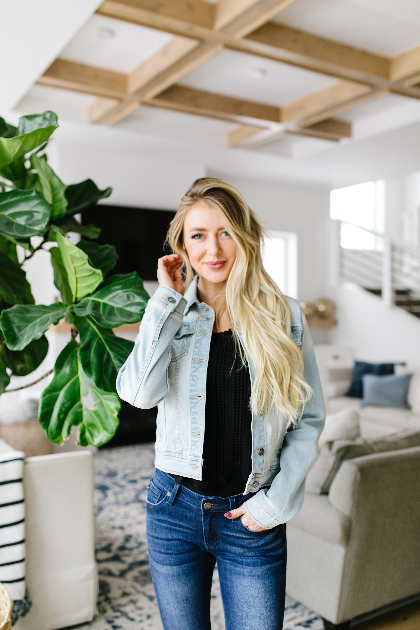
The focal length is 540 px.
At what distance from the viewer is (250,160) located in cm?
576

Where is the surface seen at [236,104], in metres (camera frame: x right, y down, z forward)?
(0.22, -1.73, 4.46)

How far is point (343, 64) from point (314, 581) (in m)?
3.00

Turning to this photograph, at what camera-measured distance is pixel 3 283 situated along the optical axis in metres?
1.54

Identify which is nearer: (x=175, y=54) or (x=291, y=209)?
(x=175, y=54)

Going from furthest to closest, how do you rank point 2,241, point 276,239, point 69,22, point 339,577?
1. point 276,239
2. point 69,22
3. point 339,577
4. point 2,241

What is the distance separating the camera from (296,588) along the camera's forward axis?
7.64 feet

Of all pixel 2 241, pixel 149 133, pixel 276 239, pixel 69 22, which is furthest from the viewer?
pixel 276 239

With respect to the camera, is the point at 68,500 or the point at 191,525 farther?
the point at 68,500

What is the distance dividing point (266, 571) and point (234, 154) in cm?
488

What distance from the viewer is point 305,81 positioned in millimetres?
4086

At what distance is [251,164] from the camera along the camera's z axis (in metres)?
5.93

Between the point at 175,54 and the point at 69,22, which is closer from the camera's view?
the point at 69,22

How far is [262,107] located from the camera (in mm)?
4547

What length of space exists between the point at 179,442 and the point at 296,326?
1.27 feet

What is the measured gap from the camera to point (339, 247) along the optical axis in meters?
7.05

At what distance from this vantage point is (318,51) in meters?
3.37

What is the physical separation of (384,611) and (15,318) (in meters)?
1.95

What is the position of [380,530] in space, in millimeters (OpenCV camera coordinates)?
(673, 852, 2150)

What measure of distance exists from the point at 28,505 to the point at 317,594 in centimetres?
122

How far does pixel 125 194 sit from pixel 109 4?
272cm

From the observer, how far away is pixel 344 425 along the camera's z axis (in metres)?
2.52

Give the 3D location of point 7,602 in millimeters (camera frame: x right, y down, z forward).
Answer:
(-533, 757, 1434)
